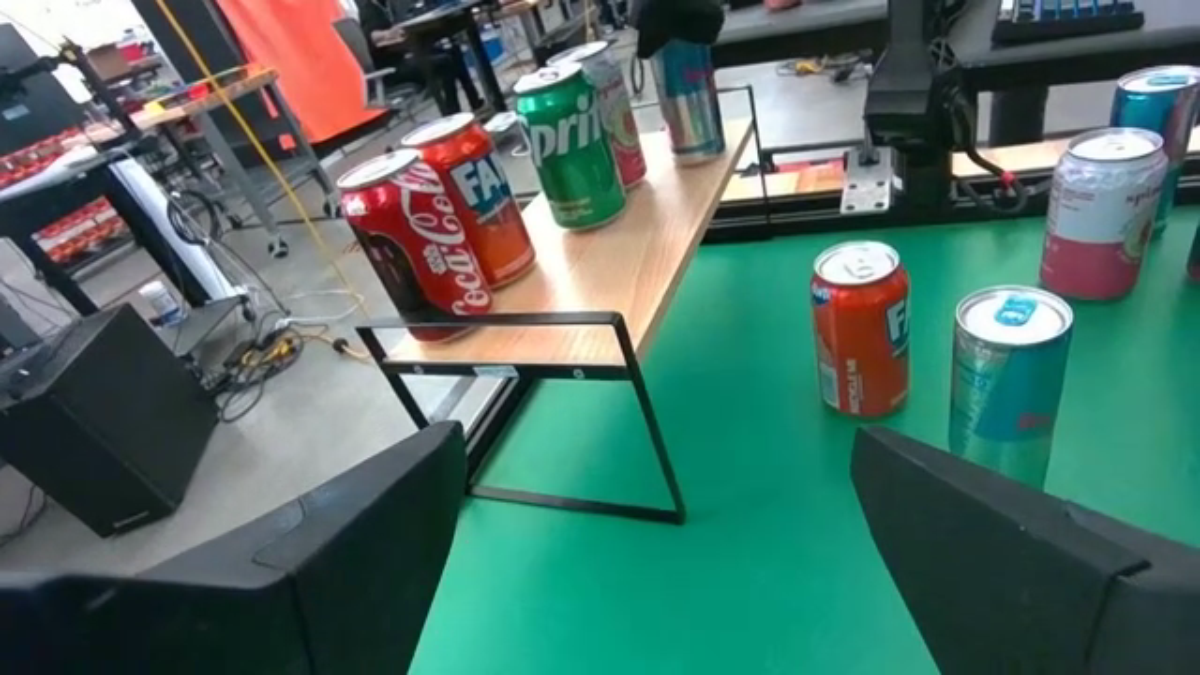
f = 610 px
(1) What is the real-world size of the green soda can seen at (555, 94) at its longest?
Solution: 12.5 cm
(2) Looking at the picture, what's the actual width of the green soda can seen at (555, 94)?
Solution: 6.0 cm
(3) Where along the depth axis is the red cola can seen at (398, 203), counting from the camera?
Solution: 36.7 cm
(4) The slim blue can seen at (1015, 319) and the green soda can seen at (555, 94): which is further from the camera?
Solution: the green soda can
